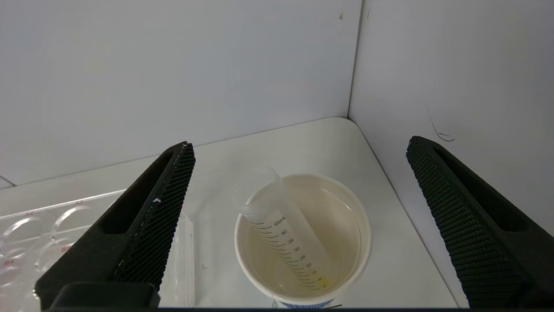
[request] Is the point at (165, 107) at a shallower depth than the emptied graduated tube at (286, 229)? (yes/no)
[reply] No
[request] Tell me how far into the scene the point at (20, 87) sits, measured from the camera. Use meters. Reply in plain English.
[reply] Looking through the camera, the point at (20, 87) is about 0.237 m away.
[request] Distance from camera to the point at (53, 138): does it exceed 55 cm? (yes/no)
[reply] No
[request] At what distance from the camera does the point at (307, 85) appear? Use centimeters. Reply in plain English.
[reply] From the lens, the point at (307, 85) is about 30.1 cm away.
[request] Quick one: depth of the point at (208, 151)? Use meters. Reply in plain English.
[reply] In camera coordinates, the point at (208, 151) has a depth of 0.330 m.
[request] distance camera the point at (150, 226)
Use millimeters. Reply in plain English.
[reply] The camera sees the point at (150, 226) at a depth of 84 mm.
